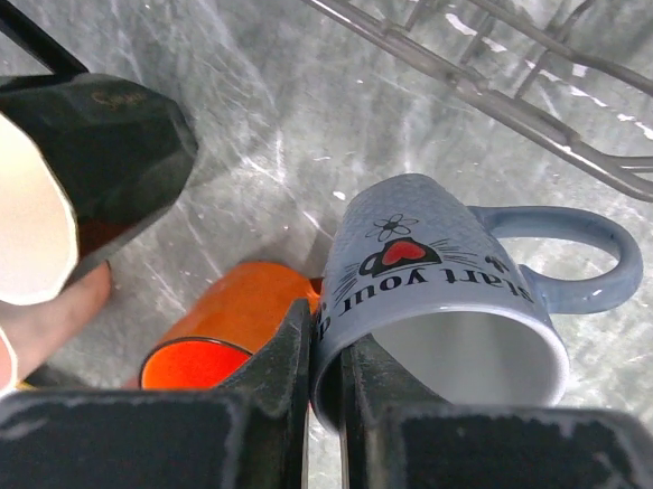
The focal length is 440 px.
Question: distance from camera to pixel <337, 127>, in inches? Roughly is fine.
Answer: around 9 inches

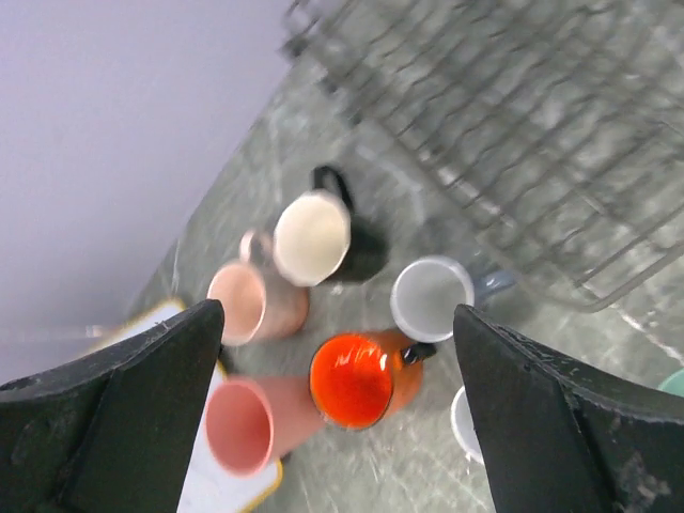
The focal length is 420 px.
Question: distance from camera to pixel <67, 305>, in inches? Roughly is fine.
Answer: around 24 inches

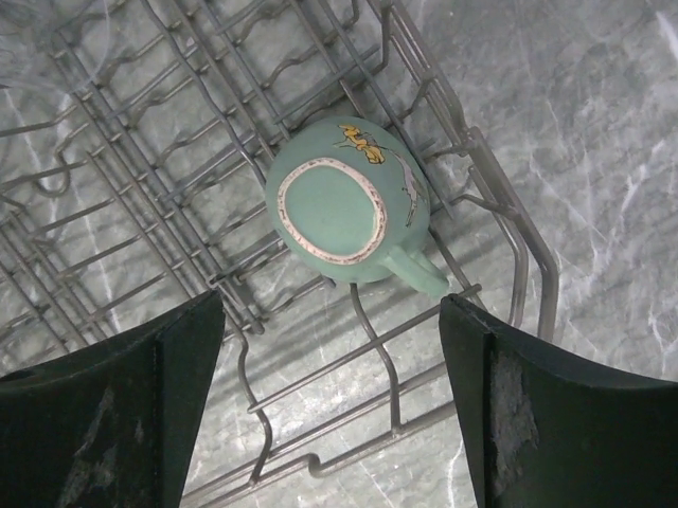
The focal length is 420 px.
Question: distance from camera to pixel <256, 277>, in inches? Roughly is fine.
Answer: around 11 inches

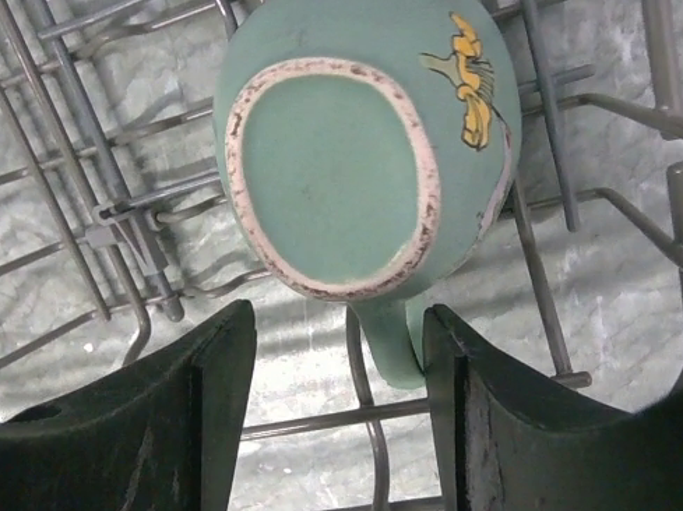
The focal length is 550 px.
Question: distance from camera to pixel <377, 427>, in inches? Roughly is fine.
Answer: around 8 inches

